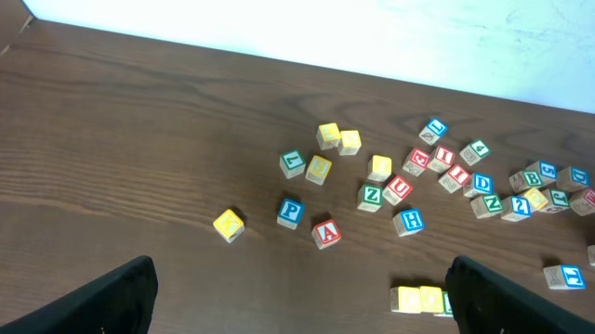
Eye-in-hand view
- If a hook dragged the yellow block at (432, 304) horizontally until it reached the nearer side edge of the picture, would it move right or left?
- Right.
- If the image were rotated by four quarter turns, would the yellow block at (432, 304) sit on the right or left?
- Right.
